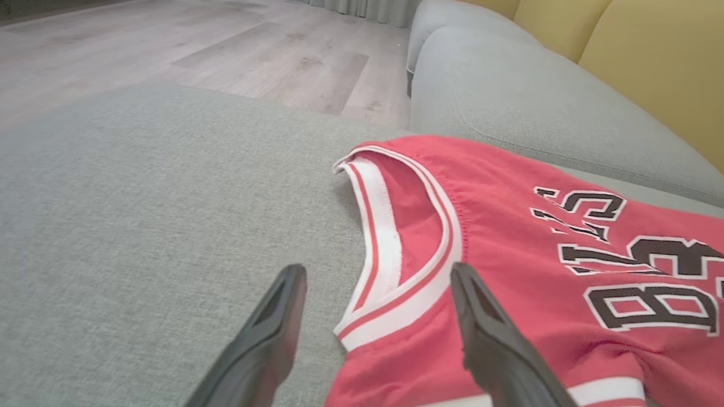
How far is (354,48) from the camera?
237.8 cm

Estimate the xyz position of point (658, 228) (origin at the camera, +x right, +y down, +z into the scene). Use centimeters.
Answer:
(20.7, 1.6, 24.3)

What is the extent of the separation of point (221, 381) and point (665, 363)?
0.198 metres

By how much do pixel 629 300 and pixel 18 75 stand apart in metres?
1.704

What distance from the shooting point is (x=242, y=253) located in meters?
0.207

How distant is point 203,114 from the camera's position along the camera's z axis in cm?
36.5

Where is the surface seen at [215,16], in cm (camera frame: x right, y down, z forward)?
(-88.8, -112.9, 236.3)

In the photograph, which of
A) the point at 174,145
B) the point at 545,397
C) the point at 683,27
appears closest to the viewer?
the point at 545,397

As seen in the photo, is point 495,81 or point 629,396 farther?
point 495,81

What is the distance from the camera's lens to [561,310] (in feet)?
0.586

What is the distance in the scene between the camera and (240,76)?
5.156 feet

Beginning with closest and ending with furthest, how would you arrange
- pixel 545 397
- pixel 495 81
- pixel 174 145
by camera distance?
pixel 545 397, pixel 174 145, pixel 495 81

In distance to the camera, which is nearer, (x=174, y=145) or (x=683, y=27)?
(x=174, y=145)

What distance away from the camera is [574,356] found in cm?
16.1

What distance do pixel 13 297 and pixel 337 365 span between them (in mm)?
156

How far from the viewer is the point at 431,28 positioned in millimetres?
1648

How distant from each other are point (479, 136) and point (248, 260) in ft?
1.592

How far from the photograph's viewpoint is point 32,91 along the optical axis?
3.799 ft

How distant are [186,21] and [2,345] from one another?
2422 millimetres

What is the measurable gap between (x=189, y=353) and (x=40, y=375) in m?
0.058

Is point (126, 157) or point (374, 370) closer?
point (374, 370)

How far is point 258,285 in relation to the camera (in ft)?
0.627

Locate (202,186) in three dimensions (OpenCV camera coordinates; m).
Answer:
(-0.108, -0.011, 0.256)
